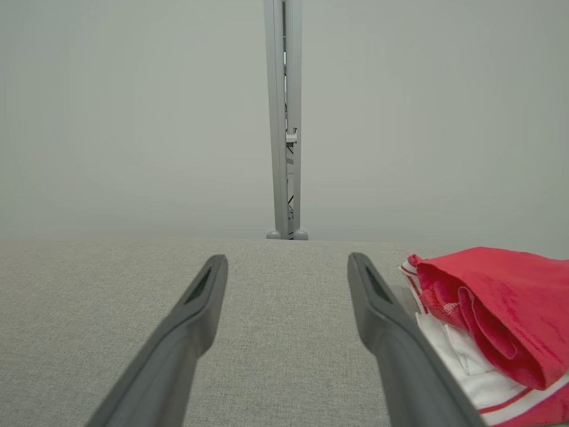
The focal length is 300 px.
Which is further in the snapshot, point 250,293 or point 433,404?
point 250,293

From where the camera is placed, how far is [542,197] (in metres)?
0.706

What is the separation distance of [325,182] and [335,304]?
460 mm

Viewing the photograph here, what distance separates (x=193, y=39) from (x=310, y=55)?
0.250 metres

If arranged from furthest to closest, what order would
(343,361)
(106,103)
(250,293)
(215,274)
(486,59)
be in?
1. (106,103)
2. (486,59)
3. (250,293)
4. (343,361)
5. (215,274)

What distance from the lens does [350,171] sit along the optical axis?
0.735 meters

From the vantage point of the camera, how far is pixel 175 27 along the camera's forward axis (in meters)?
0.646

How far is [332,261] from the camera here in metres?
0.432

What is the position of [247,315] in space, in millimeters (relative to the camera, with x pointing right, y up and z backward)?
(-41, -110, -317)

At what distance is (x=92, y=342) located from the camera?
0.286m

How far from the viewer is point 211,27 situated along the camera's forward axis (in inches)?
25.25

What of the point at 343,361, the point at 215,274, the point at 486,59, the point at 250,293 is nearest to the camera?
the point at 215,274

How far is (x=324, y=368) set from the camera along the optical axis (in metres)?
0.256

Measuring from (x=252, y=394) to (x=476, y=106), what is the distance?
0.708 metres

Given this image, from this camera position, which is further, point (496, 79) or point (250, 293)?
point (496, 79)

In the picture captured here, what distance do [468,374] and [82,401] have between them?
1.036 feet

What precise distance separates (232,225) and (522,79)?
72.9 centimetres

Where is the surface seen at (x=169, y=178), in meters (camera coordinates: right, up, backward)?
(-0.298, 0.089, -0.779)

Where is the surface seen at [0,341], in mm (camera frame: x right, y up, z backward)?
(-293, -132, -287)

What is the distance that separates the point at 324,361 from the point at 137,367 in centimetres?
23.4

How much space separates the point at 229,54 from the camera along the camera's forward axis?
25.91 inches

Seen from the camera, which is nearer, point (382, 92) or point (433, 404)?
point (433, 404)

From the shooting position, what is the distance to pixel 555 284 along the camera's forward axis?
23.5 centimetres
